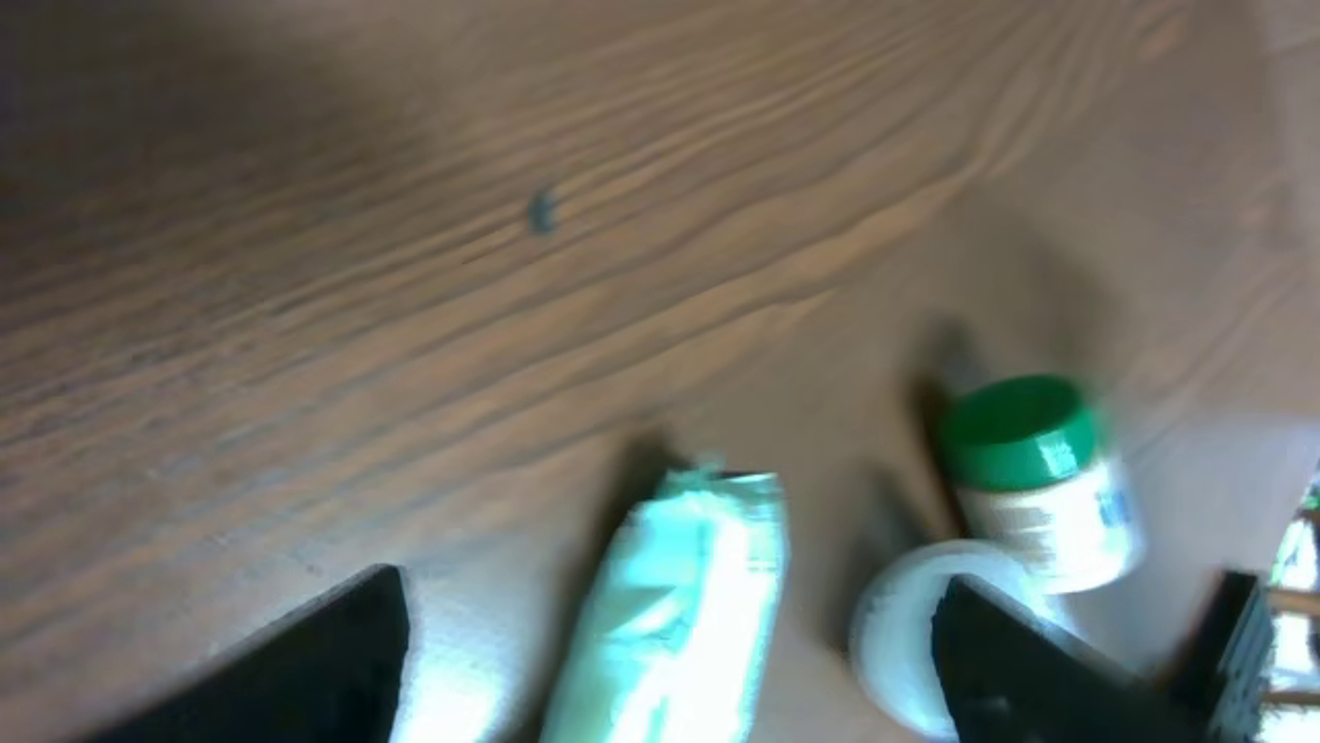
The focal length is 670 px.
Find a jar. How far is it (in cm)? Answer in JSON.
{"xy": [1034, 467], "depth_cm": 28.7}
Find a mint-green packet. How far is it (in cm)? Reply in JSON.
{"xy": [671, 638], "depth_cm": 21.0}
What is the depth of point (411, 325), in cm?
20.2
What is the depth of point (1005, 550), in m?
0.303
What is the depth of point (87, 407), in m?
0.160
